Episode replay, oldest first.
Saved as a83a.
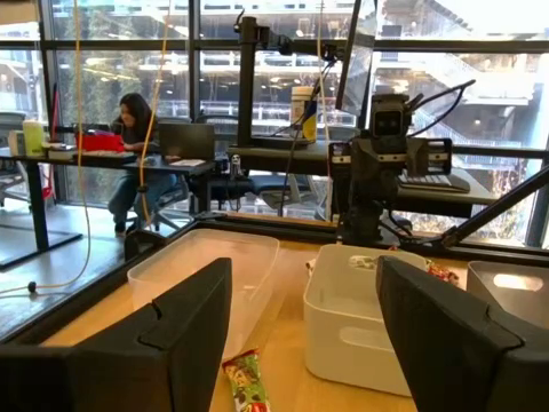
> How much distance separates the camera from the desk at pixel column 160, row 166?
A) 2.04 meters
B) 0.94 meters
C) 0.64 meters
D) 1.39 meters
A) 2.04 meters
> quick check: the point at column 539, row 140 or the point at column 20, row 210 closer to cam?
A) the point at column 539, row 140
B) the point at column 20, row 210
A) the point at column 539, row 140
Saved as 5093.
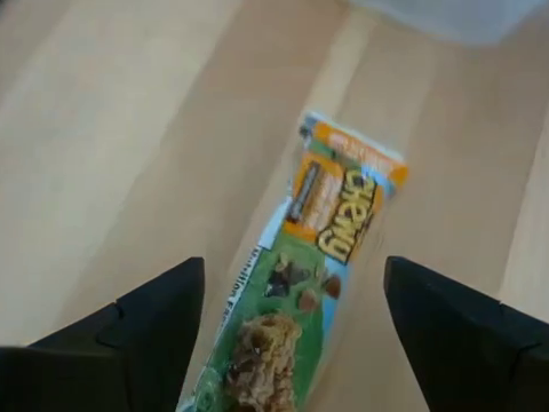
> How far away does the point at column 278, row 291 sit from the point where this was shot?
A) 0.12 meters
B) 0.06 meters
A) 0.12 meters
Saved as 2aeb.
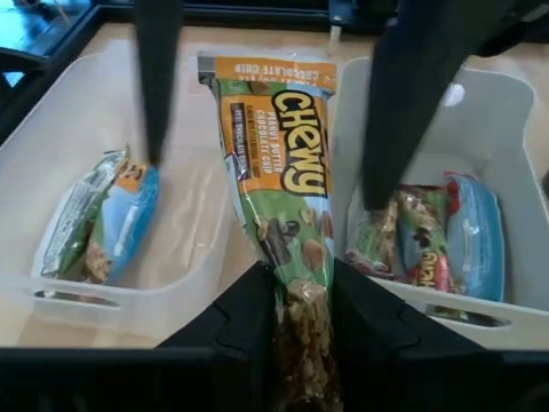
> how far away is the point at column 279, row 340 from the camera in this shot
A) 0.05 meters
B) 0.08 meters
B) 0.08 meters
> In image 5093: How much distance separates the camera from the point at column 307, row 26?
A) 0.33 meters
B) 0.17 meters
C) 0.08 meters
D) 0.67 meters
B) 0.17 meters
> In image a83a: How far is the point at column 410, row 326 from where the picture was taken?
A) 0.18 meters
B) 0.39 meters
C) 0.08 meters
C) 0.08 meters
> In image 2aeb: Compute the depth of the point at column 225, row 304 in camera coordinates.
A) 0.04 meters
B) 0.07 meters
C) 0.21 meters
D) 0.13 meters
B) 0.07 meters
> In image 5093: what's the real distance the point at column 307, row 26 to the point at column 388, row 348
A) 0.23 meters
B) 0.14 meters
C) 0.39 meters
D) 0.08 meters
B) 0.14 meters
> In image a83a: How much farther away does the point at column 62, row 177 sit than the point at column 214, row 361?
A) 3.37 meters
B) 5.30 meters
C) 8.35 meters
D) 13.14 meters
A) 3.37 meters
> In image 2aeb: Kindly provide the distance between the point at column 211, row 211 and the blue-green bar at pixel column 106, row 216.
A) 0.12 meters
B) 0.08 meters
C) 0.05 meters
B) 0.08 meters
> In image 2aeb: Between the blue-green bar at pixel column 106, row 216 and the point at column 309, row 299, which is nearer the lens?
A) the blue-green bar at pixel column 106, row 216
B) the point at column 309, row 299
B) the point at column 309, row 299
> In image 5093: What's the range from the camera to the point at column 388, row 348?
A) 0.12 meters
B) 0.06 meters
A) 0.12 meters
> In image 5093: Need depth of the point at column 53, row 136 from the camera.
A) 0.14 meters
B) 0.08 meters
A) 0.14 meters
